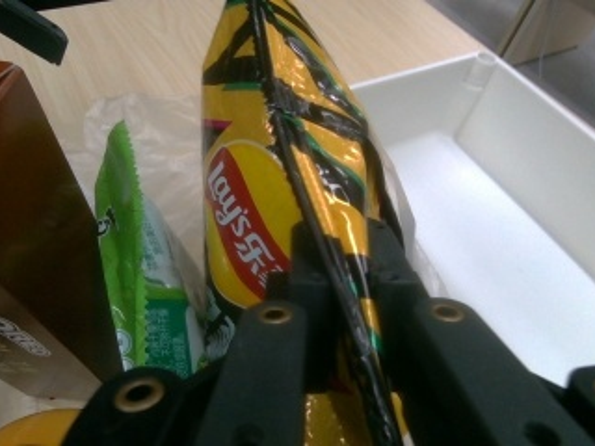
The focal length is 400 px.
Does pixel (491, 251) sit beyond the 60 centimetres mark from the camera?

Nope

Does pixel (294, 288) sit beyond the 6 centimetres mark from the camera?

Yep

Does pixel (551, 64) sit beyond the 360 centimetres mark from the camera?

Nope

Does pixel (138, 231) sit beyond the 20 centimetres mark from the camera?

Nope

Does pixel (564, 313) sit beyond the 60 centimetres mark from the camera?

Nope

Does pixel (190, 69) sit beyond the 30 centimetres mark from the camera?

Yep

